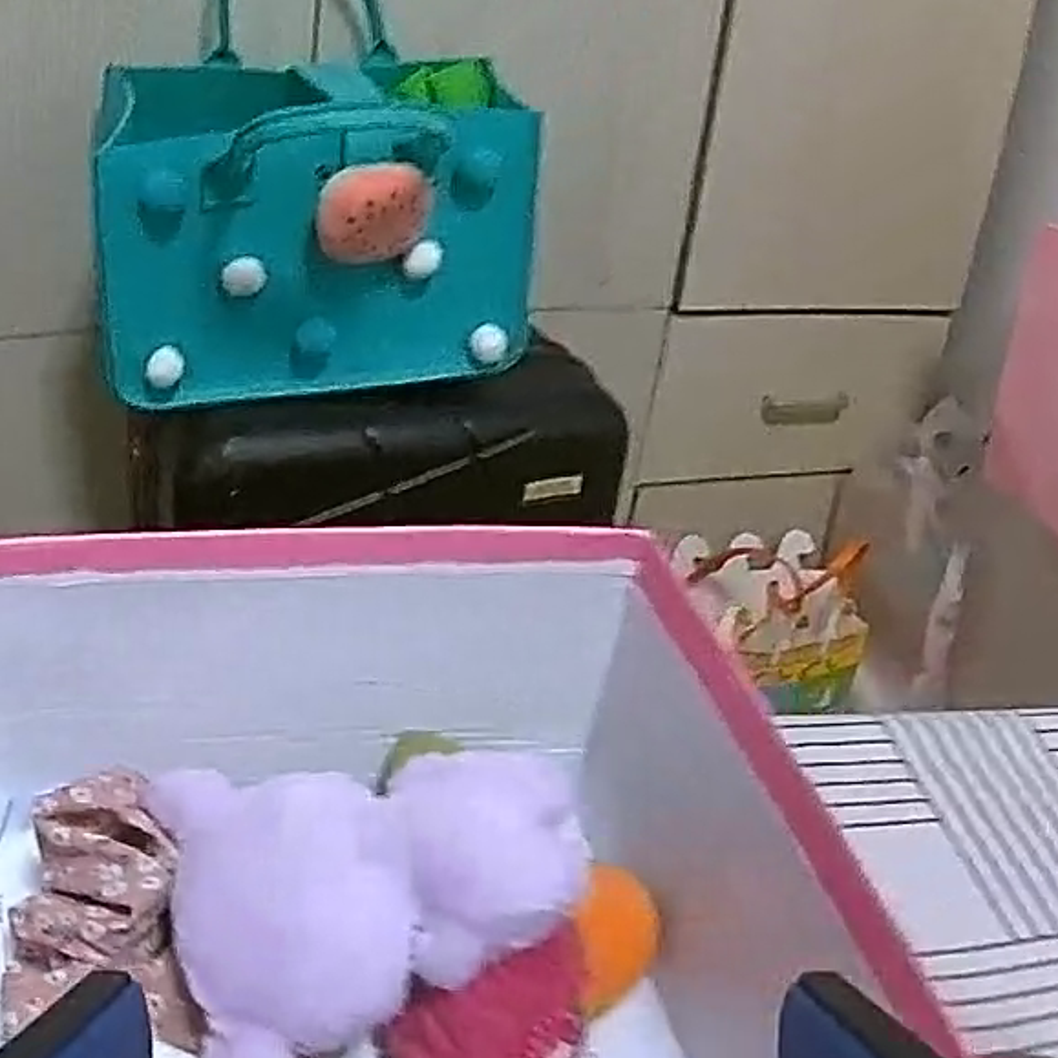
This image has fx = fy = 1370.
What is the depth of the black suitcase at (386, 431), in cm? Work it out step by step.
True size ~ 36.7 cm
Edge pixels: (126, 435), (627, 428)
Size in pixels = sqrt((627 - 126)**2 + (435 - 428)**2) = 501 px
Distance from the camera = focal length * true size / size in pixels = 1370 * 36.7 / 501 = 100.4 cm
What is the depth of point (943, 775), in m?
0.49
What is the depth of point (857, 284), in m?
1.25
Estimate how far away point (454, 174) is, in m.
0.85
